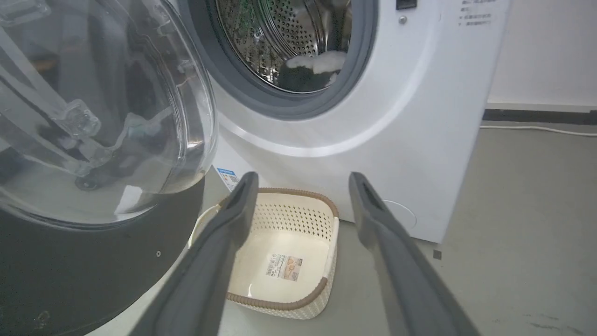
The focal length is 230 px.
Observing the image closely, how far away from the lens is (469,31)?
9.03 inches

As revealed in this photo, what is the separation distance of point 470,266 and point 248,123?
0.56 meters

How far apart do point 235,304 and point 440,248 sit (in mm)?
479

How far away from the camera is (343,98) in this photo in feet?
1.23

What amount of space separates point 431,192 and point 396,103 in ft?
0.58

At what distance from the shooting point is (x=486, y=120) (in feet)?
2.48

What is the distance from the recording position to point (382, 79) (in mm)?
323

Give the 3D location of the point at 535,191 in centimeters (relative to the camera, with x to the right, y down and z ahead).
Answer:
(59.4, 6.1, 54.0)

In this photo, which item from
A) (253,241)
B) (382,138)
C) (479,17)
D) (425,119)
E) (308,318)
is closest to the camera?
(479,17)

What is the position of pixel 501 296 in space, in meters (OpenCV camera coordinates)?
(0.385, 0.244, 0.409)

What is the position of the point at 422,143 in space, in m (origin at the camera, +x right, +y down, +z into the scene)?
(0.189, -0.035, 0.341)

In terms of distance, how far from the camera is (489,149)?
672 millimetres

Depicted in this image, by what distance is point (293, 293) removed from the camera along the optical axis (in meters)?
0.50

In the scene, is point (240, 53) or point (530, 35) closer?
point (240, 53)

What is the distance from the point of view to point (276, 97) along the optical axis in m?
0.49

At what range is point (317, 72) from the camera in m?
0.52

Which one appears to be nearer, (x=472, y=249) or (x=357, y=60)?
(x=357, y=60)

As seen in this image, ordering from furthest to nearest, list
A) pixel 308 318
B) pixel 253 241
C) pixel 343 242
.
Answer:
pixel 253 241
pixel 343 242
pixel 308 318

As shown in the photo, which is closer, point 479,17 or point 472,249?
point 479,17

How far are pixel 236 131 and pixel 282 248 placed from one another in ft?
1.03

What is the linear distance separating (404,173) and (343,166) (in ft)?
0.36

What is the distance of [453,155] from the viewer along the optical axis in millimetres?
331

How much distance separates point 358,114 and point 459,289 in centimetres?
39.8
